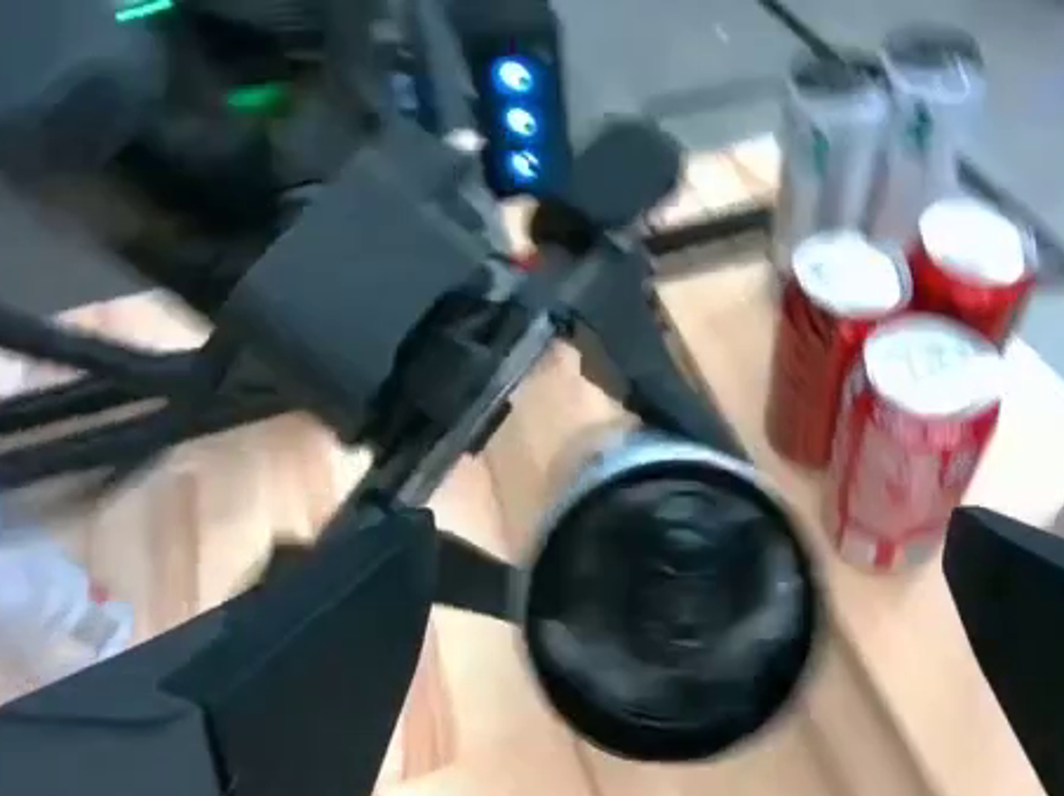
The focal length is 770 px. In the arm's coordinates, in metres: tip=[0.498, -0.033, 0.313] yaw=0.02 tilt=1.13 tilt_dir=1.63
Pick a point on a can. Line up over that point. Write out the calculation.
Can: pixel (846, 289)
Going straight down, the gripper lands: below the picture
Offset right in the picture ≈ 0.077 m
Offset up in the picture ≈ 0.229 m
Picture right, in the arm's axes = (cos(yaw), sin(yaw)) = (cos(0.02), sin(0.02)) = (1.000, 0.020)
Picture up, in the arm's axes = (-sin(yaw), cos(yaw)) = (-0.020, 1.000)
Move = offset right · picture right + offset up · picture up = 0.077 · (1.000, 0.020) + 0.229 · (-0.020, 1.000) = (0.072, 0.231) m
Target = tip + move = (0.498, -0.033) + (0.072, 0.231) = (0.570, 0.198) m
Length of the move = √(0.072² + 0.231²) = 0.242 m
Lined up to begin with (within 0.02 m)? 0.242 ≥ 0.02, so no
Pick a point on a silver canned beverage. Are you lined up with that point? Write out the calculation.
Silver canned beverage: pixel (837, 104)
Going straight down, the gripper lands: below the picture
Offset right in the picture ≈ 0.090 m
Offset up in the picture ≈ 0.346 m
Picture right, in the arm's axes = (cos(yaw), sin(yaw)) = (cos(0.02), sin(0.02)) = (1.000, 0.020)
Picture up, in the arm's axes = (-sin(yaw), cos(yaw)) = (-0.020, 1.000)
Move = offset right · picture right + offset up · picture up = 0.090 · (1.000, 0.020) + 0.346 · (-0.020, 1.000) = (0.083, 0.348) m
Target = tip + move = (0.498, -0.033) + (0.083, 0.348) = (0.581, 0.315) m
Length of the move = √(0.083² + 0.348²) = 0.358 m
Lined up (within 0.02 m)? 0.358 ≥ 0.02, so no
